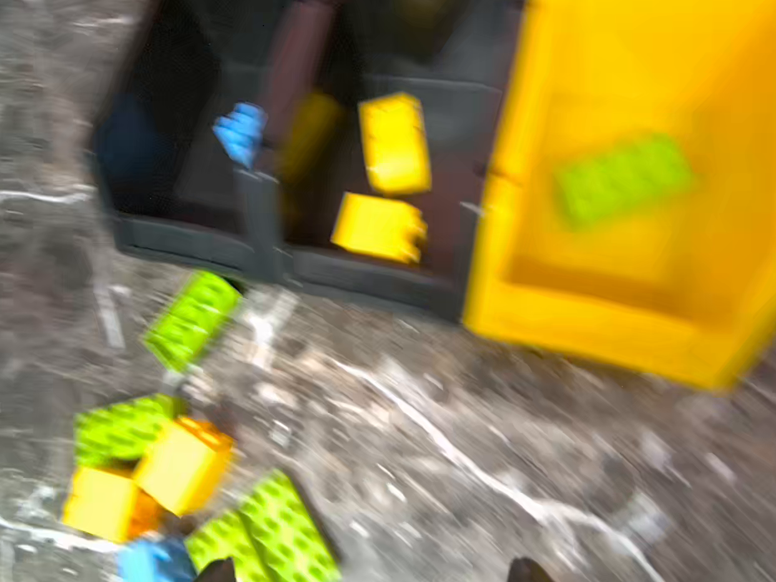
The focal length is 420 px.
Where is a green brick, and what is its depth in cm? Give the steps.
Pixel: (287, 537)
Edges: (261, 556), (316, 527)
Span in pixels = √((316 − 261)² + (556 − 527)²) = 62 px
Physical span ≈ 3.6 cm
Depth = focal length × physical span / span in pixels = 420 × 3.6 / 62 = 24.4 cm
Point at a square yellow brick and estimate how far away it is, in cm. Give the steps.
Pixel: (395, 160)
Edges: (363, 149), (426, 140)
Span in pixels = √((426 − 363)² + (149 − 140)²) = 64 px
Physical span ≈ 4.1 cm
Depth = focal length × physical span / span in pixels = 420 × 4.1 / 64 = 26.9 cm
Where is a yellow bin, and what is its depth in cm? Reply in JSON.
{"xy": [687, 48], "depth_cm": 22.9}
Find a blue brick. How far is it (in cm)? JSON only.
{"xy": [158, 571], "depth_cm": 23.3}
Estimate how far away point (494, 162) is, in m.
0.192
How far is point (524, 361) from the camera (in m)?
0.248
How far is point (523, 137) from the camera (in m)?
0.193
